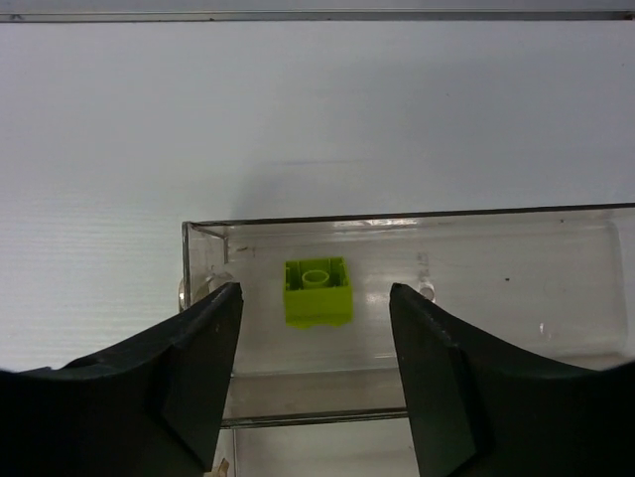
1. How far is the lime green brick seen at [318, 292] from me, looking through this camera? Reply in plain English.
Depth: 19.3 cm.
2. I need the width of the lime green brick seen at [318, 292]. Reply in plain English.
Around 3.4 cm across.
